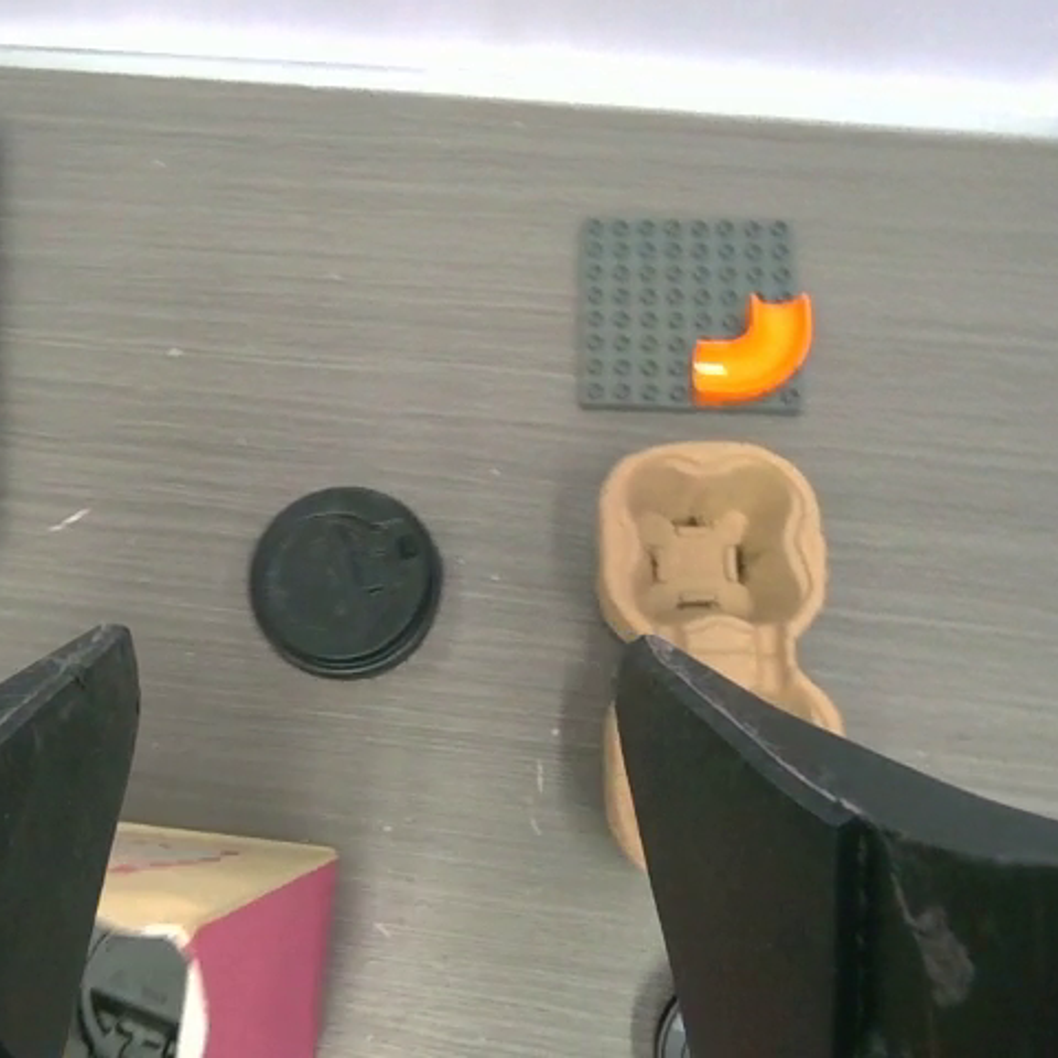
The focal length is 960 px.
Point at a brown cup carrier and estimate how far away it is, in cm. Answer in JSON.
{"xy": [713, 545], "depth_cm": 50.6}
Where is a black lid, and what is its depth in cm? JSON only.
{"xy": [344, 563], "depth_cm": 43.2}
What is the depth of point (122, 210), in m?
0.637
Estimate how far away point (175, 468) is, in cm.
58.0
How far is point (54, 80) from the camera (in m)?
0.674
